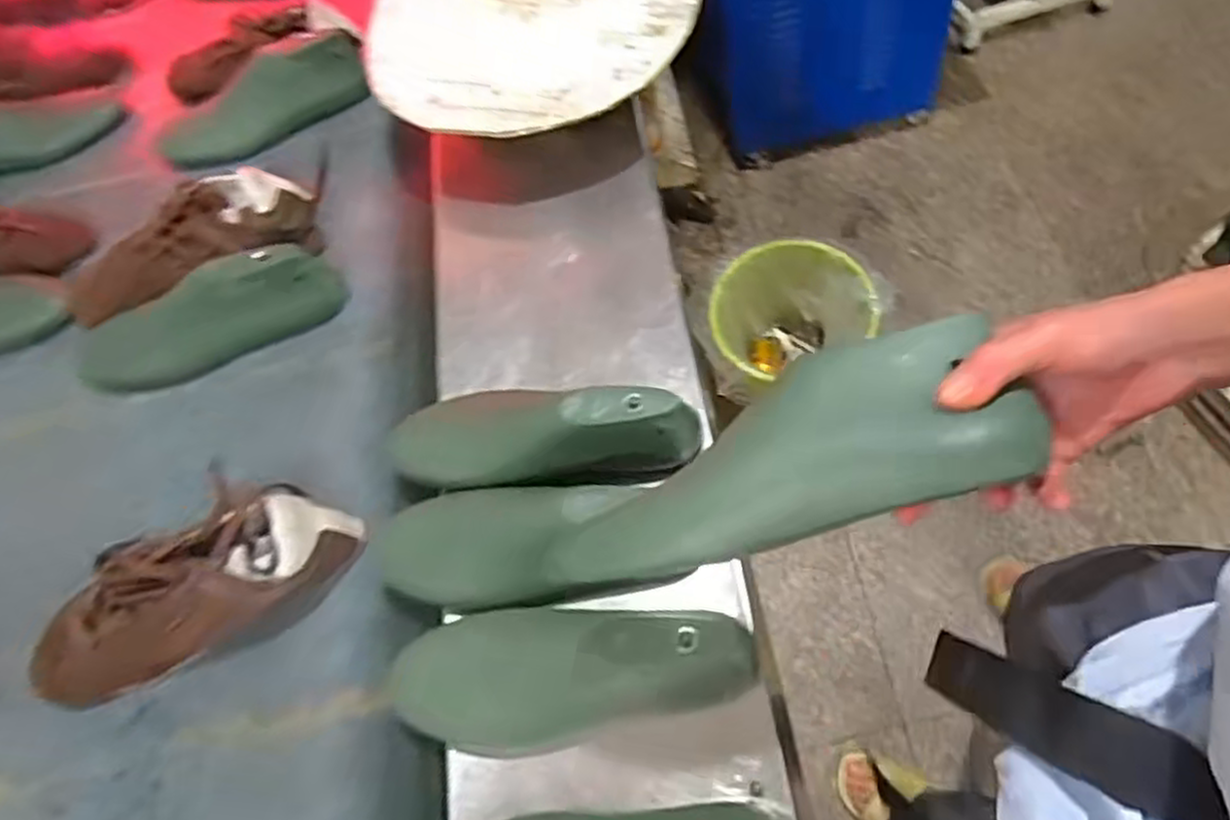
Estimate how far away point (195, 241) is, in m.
0.773
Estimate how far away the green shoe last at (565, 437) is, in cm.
62.6
